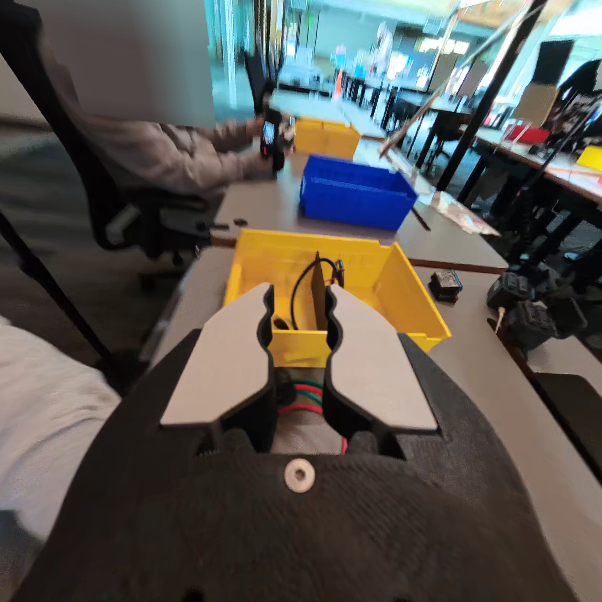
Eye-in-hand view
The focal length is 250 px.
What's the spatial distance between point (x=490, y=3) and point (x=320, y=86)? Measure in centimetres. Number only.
405.8

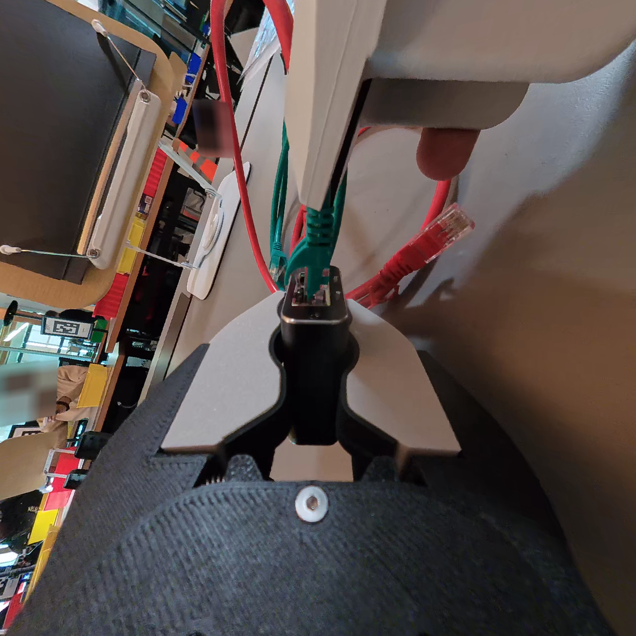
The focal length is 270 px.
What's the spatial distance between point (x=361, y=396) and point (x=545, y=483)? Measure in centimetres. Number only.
6.6

